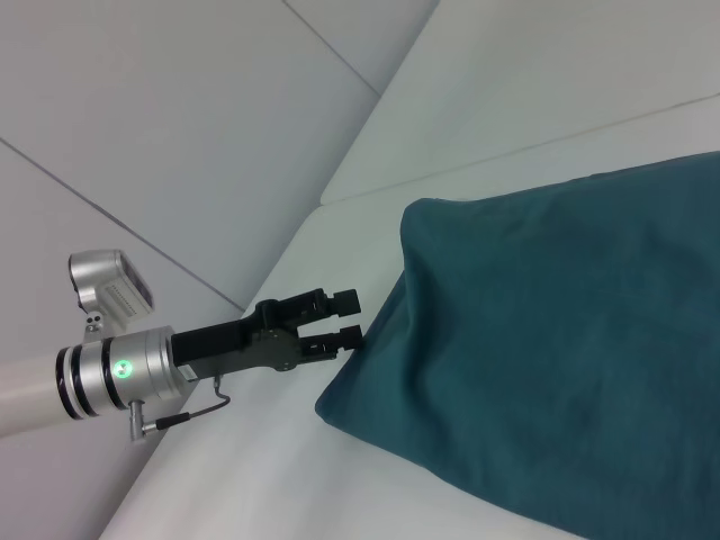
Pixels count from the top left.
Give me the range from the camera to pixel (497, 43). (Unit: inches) approximately 31.5 in
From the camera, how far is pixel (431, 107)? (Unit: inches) approximately 33.2 in
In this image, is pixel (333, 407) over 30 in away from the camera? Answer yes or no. no
